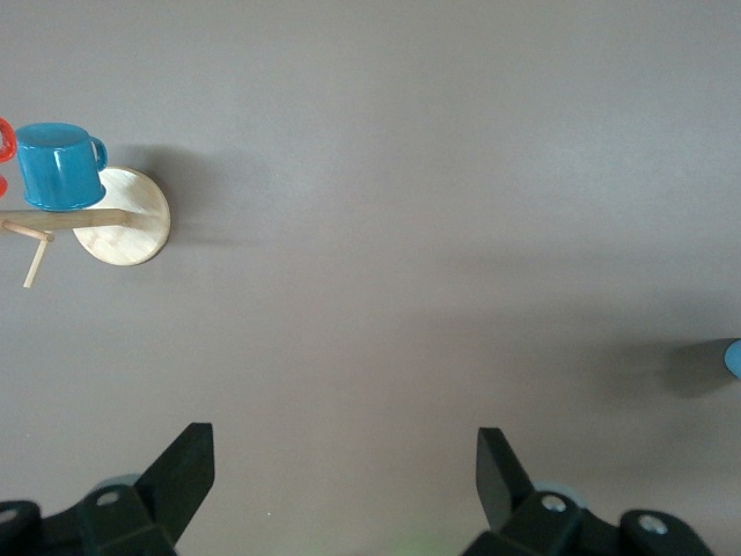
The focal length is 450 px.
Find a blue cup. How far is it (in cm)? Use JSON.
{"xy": [60, 159], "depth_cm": 43.7}
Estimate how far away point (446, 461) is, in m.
0.667
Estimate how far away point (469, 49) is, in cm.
56.4
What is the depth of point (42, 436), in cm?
66.1
